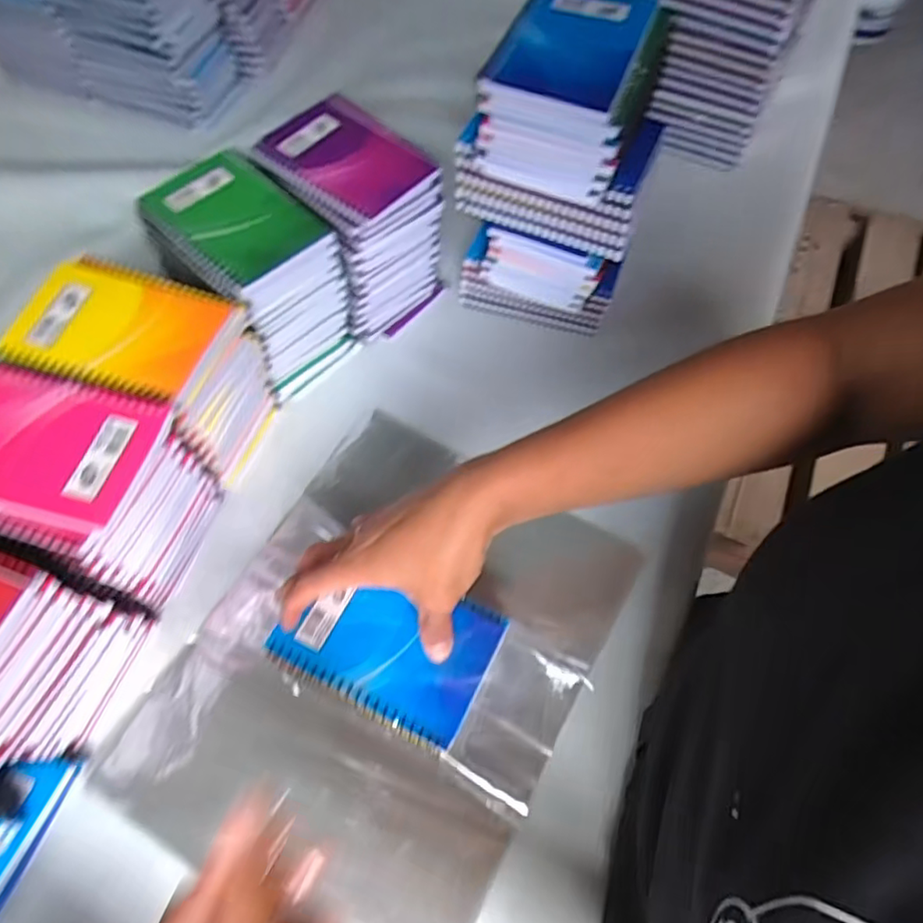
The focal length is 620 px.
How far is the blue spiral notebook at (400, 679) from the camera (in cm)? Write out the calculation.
Endpoints: (273, 628), (462, 723)
Physical size ≈ 13.3 cm
Size in the image = √((462 − 273)² + (723 − 628)²) = 212 px
Depth = focal length × physical size ÷ size in the image = 620 × 13.3 ÷ 212 = 38.9 cm
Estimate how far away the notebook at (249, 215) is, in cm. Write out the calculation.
Endpoints: (138, 199), (335, 253)
Physical size ≈ 15.0 cm
Size in the image = √((335 − 138)² + (253 − 199)²) = 204 px
Depth = focal length × physical size ÷ size in the image = 620 × 15.0 ÷ 204 = 45.6 cm
